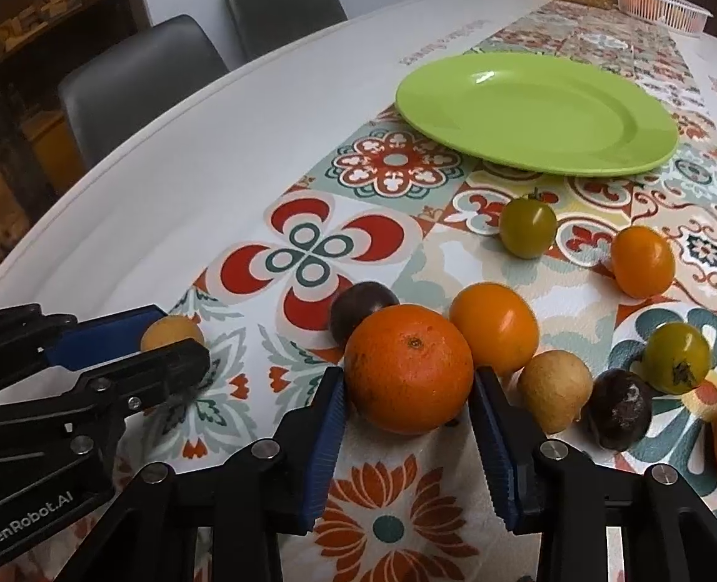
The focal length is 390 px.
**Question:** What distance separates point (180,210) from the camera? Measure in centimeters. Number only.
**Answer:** 25.0

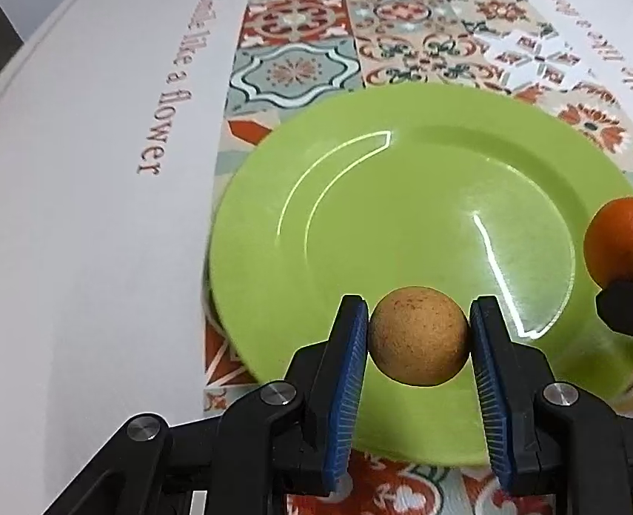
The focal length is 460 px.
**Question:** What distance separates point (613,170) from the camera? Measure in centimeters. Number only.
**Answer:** 21.0

